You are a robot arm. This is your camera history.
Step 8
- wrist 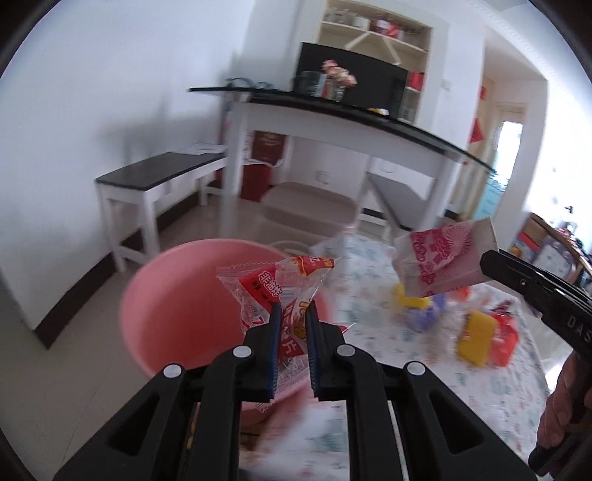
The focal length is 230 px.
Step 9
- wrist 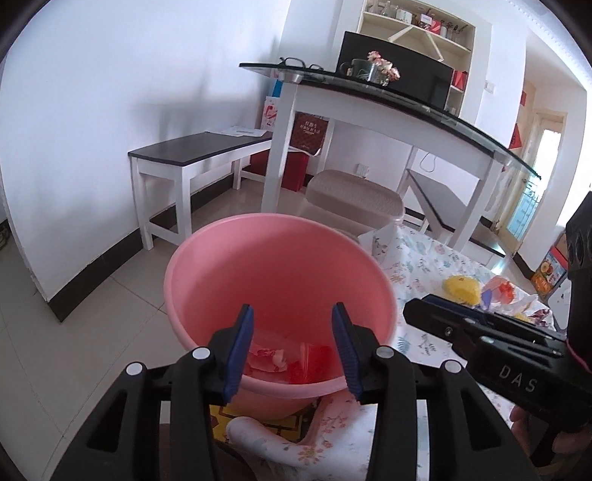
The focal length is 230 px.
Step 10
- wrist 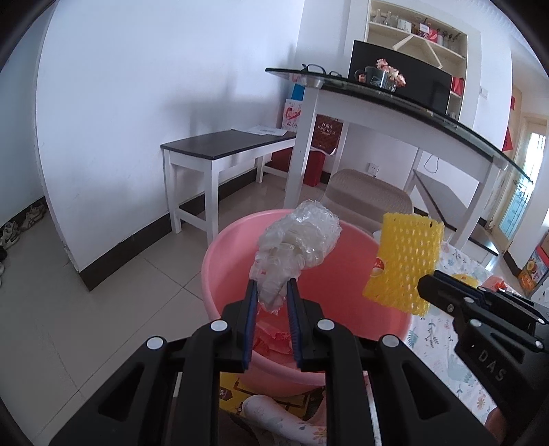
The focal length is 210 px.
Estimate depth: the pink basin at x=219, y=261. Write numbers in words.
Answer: Twenty-two centimetres.
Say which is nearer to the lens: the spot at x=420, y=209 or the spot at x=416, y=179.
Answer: The spot at x=416, y=179.
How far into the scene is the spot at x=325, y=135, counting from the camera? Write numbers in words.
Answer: One hundred forty-eight centimetres.
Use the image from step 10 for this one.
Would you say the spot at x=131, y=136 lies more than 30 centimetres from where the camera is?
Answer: Yes.
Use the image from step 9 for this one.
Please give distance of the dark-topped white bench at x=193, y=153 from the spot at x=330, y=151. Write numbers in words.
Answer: One hundred twenty-four centimetres.
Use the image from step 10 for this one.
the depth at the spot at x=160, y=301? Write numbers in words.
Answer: Sixty-eight centimetres.
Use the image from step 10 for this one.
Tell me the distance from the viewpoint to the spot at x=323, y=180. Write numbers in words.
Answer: One hundred seventy-nine centimetres.
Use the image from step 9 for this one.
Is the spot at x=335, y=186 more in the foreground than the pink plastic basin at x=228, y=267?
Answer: No.
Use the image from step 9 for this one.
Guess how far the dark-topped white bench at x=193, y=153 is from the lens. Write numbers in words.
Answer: Seventy-one centimetres.
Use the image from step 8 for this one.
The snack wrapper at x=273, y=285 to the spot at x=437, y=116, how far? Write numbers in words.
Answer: One hundred ninety-five centimetres.
